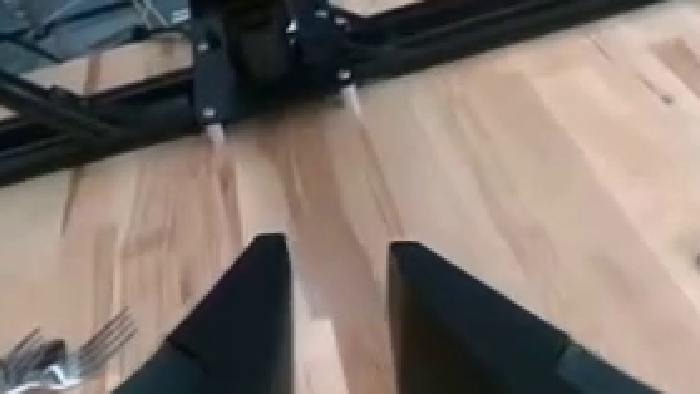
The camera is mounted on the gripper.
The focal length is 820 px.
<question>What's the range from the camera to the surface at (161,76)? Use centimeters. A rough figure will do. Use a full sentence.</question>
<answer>The camera sees the surface at (161,76) at a depth of 67 centimeters.</answer>
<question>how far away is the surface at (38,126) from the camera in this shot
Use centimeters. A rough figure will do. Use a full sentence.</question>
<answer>In this image, the depth of the surface at (38,126) is roughly 65 centimeters.</answer>
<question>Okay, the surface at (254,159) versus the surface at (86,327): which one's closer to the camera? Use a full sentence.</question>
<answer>Depth-wise, of the surface at (254,159) and the surface at (86,327), the nearer is the surface at (86,327).</answer>
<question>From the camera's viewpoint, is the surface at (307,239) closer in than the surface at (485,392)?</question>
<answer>no</answer>
